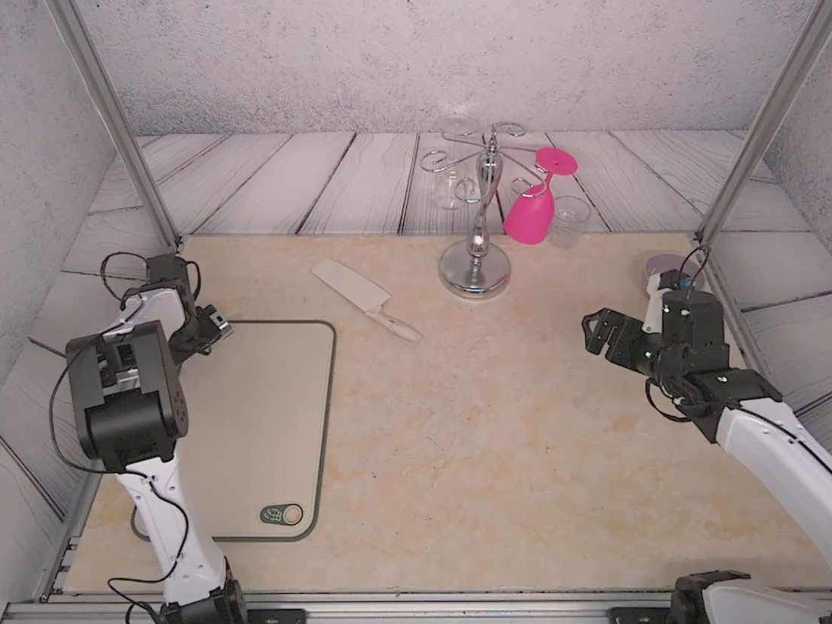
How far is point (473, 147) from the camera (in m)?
0.95
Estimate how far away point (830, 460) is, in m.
0.50
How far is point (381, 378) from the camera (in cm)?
101.0
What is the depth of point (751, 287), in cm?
116.8
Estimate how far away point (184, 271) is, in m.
0.90
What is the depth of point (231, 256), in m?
1.23
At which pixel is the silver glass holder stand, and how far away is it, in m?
(476, 269), 1.165 m
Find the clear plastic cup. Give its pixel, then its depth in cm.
(571, 212), 122.1 cm
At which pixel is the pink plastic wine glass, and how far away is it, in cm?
(529, 219), 105.1 cm
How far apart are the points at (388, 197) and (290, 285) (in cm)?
27.6
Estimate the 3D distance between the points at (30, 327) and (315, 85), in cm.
59.3
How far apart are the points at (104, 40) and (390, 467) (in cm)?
84.6
